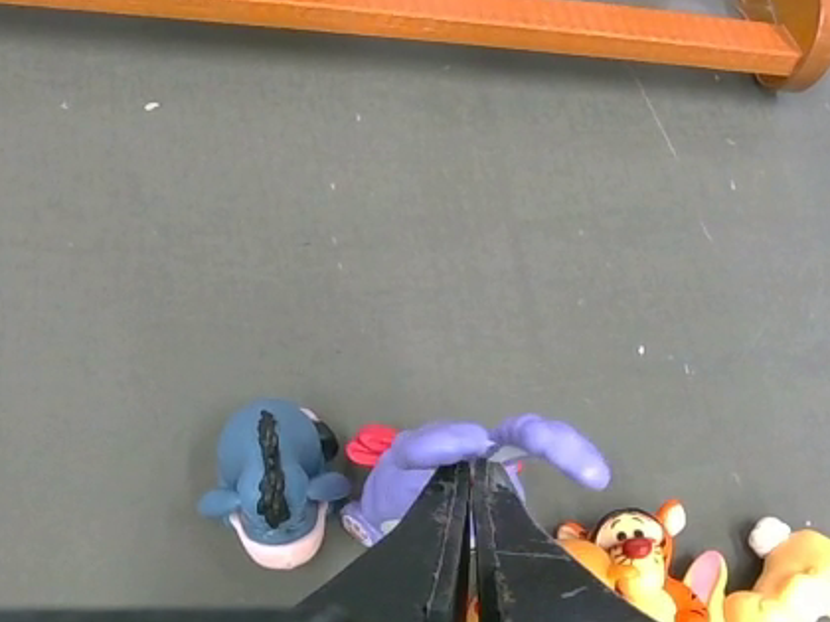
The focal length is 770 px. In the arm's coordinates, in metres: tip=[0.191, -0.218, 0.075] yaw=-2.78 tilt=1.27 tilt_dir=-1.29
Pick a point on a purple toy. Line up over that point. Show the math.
Purple toy: pixel (404, 461)
Spot straight below the gripper: (414, 540)
Offset right in the picture ≈ -0.011 m
Offset up in the picture ≈ 0.006 m
Picture right, in the arm's axes = (cos(yaw), sin(yaw)) = (cos(-2.78), sin(-2.78)) = (-0.935, -0.354)
Picture up, in the arm's axes = (-sin(yaw), cos(yaw)) = (0.354, -0.935)
Move = offset right * picture right + offset up * picture up = -0.011 * (-0.935, -0.354) + 0.006 * (0.354, -0.935) = (0.012, -0.002) m
New position = tip + move = (0.191, -0.218) + (0.012, -0.002) = (0.203, -0.220) m
Distance to move = sqrt(0.012^2 + (-0.002)^2) = 0.012 m
Lined up before moving (within 0.02 m)? 0.012 < 0.02, so yes
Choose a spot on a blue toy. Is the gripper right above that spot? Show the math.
Blue toy: pixel (277, 490)
Spot straight below the gripper: (414, 540)
Offset right in the picture ≈ -0.037 m
Offset up in the picture ≈ 0.002 m
Picture right, in the arm's axes = (cos(yaw), sin(yaw)) = (cos(-2.78), sin(-2.78)) = (-0.935, -0.354)
Picture up, in the arm's axes = (-sin(yaw), cos(yaw)) = (0.354, -0.935)
Move = offset right * picture right + offset up * picture up = -0.037 * (-0.935, -0.354) + 0.002 * (0.354, -0.935) = (0.035, 0.011) m
New position = tip + move = (0.191, -0.218) + (0.035, 0.011) = (0.226, -0.207) m
Distance to move = sqrt(0.035^2 + 0.011^2) = 0.037 m
Lined up (within 0.02 m)? 0.037 >= 0.02, so no
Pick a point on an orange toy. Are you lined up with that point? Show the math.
Orange toy: pixel (807, 579)
Spot straight below the gripper: (414, 540)
Offset right in the picture ≈ 0.104 m
Offset up in the picture ≈ -0.010 m
Picture right, in the arm's axes = (cos(yaw), sin(yaw)) = (cos(-2.78), sin(-2.78)) = (-0.935, -0.354)
Picture up, in the arm's axes = (-sin(yaw), cos(yaw)) = (0.354, -0.935)
Move = offset right * picture right + offset up * picture up = 0.104 * (-0.935, -0.354) + (-0.010) * (0.354, -0.935) = (-0.101, -0.027) m
New position = tip + move = (0.191, -0.218) + (-0.101, -0.027) = (0.090, -0.245) m
Distance to move = sqrt((-0.101)^2 + (-0.027)^2) = 0.105 m
Lined up (within 0.02 m)? 0.105 >= 0.02, so no
